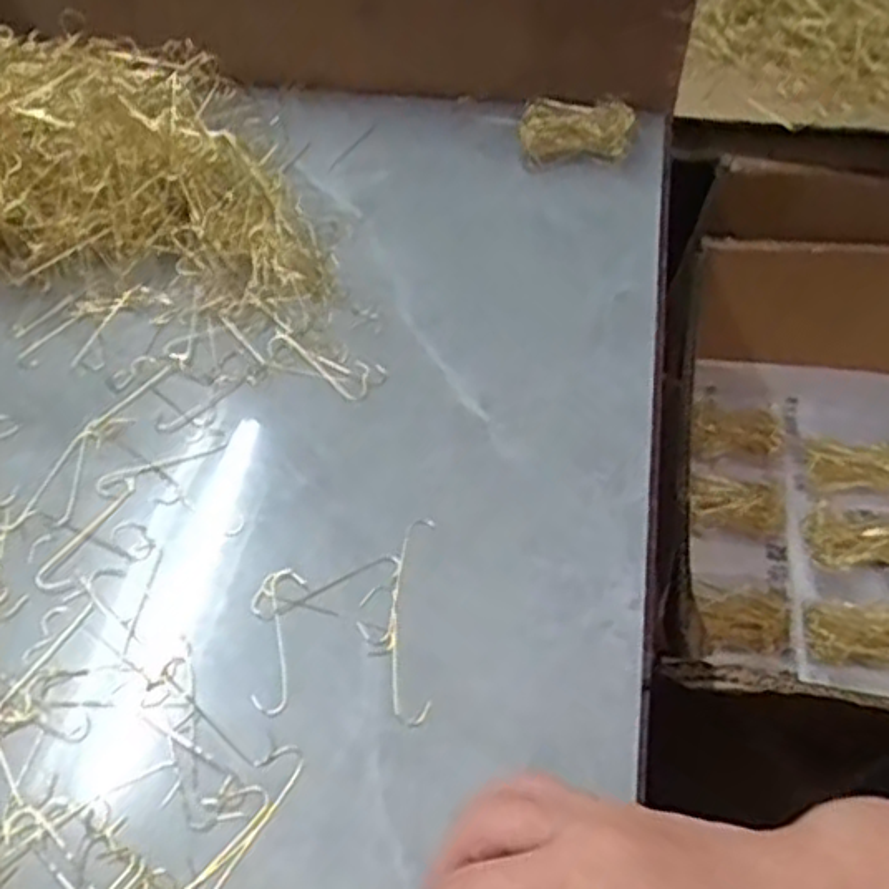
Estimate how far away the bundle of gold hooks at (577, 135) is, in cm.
59.9
